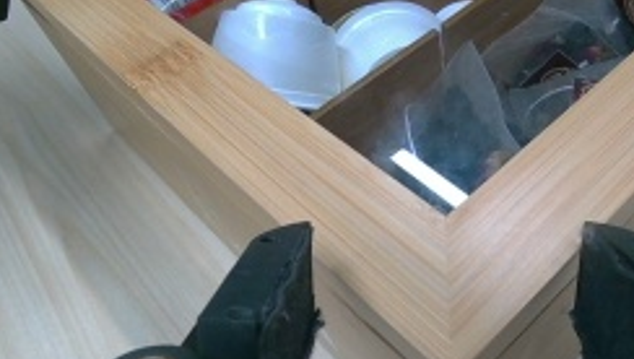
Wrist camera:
Q1. Please estimate how far the surface at x=216, y=94 lies from the surface at x=9, y=55.
A1. 26.1 centimeters

Q2. What's the spatial distance between the surface at x=624, y=128 and the surface at x=331, y=199?
A2. 6.5 centimeters

Q3. I'd like the distance from the camera to the surface at x=619, y=230.
A3. 8.4 centimeters

Q4. Tell me the distance from the viewpoint to the surface at x=216, y=94.
A4. 15.0 centimeters

Q5. the depth at the surface at x=331, y=199?
A5. 11.9 centimeters

Q6. How far is the surface at x=9, y=55 from me, looking through this camera?
A6. 35.8 centimeters

Q7. What's the distance to the surface at x=562, y=261 from the camera position?
A7. 9.3 centimeters

Q8. Let me know the depth of the surface at x=624, y=128.
A8. 11.4 centimeters

